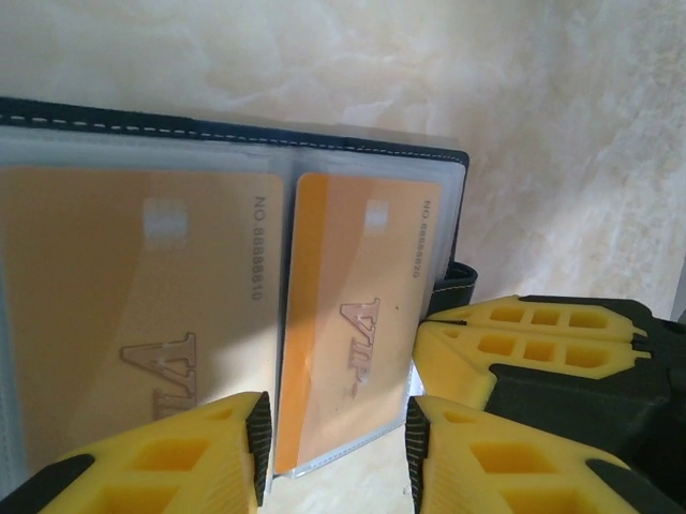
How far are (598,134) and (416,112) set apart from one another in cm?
16.1

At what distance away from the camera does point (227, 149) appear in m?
0.096

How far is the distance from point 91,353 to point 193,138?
1.92 inches

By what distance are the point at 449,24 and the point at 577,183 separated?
0.461ft

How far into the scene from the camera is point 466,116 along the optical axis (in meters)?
0.157

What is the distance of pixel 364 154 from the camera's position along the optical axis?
12.3 centimetres

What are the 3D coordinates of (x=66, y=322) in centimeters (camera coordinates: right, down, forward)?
(-5.0, 1.2, 7.8)

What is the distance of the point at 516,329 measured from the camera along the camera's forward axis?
133 mm

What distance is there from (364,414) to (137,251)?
0.091m

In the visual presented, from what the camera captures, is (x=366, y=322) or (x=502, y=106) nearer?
(x=366, y=322)

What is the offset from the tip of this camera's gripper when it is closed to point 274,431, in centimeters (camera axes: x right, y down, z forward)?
(-1.8, 1.3, 2.3)

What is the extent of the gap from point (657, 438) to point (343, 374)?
8.2cm

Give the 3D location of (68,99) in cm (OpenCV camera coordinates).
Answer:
(-5.0, -3.0, 7.8)

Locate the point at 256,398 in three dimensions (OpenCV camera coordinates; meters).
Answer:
(-0.016, 0.028, 0.086)

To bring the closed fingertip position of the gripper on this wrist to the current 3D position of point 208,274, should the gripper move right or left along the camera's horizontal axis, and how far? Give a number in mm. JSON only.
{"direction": "left", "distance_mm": 29}

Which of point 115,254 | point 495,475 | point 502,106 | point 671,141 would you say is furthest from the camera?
point 671,141

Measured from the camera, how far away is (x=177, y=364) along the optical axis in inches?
3.67

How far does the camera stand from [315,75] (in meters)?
0.111

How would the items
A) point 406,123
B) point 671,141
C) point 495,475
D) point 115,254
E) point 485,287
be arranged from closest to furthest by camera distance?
point 495,475 → point 115,254 → point 406,123 → point 485,287 → point 671,141

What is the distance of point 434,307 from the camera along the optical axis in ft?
0.492

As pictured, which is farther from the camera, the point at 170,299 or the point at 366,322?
the point at 366,322

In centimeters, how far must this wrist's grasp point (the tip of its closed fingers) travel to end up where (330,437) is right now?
4.2

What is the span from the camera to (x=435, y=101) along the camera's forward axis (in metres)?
0.144

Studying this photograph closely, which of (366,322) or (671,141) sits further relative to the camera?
(671,141)

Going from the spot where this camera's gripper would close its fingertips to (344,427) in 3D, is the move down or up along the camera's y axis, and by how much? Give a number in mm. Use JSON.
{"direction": "down", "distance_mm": 19}

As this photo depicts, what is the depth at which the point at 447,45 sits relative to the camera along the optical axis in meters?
0.141
